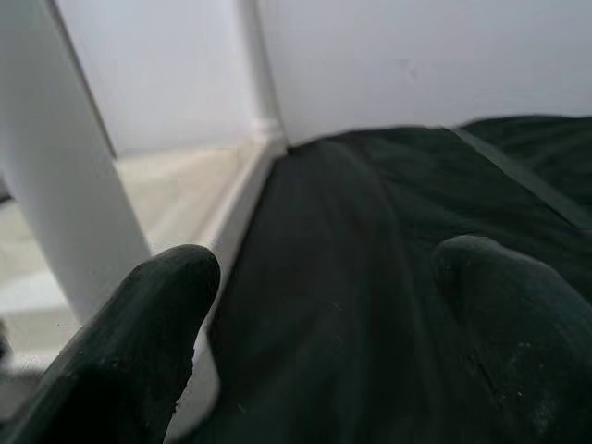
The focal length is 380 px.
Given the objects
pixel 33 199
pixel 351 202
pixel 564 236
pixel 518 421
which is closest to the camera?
pixel 518 421

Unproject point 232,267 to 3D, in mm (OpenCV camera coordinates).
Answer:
(-48, 39, 284)

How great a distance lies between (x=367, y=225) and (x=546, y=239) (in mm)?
125

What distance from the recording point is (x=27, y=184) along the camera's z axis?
114 mm

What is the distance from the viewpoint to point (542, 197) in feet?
0.999

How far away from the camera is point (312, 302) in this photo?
0.226m

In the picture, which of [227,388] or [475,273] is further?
[227,388]

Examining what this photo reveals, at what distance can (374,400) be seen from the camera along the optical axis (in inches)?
6.17

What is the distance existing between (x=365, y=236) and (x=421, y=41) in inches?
13.04

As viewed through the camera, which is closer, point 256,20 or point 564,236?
point 564,236

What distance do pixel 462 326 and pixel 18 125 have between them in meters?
0.132

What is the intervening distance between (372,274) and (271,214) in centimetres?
15.5

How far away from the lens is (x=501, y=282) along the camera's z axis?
2.89 inches

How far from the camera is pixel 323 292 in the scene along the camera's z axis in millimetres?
233

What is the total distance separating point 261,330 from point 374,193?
0.205 m

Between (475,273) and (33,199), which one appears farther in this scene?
(33,199)

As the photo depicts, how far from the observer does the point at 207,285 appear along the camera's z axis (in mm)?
92

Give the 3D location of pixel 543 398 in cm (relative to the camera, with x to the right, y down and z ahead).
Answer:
(4.2, 3.0, 6.2)

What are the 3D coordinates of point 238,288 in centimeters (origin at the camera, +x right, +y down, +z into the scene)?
(-3.9, 4.9, 25.6)

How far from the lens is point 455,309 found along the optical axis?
89mm

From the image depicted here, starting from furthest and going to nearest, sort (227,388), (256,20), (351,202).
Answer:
(256,20)
(351,202)
(227,388)

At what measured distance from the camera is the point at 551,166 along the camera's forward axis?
35.7 centimetres
